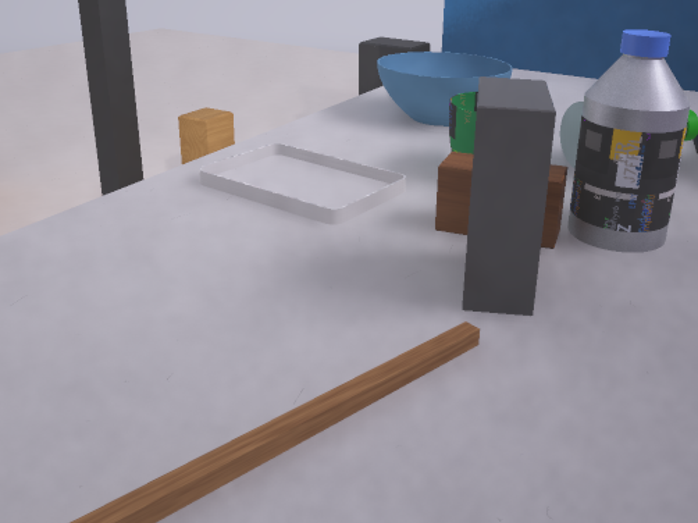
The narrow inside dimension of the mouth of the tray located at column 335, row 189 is 92 millimetres.
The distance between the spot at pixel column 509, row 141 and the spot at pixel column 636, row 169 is 137 millimetres.
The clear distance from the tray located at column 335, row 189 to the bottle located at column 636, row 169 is 132 millimetres.
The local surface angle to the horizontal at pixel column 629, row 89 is 53 deg.
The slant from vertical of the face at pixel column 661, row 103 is 37 deg.
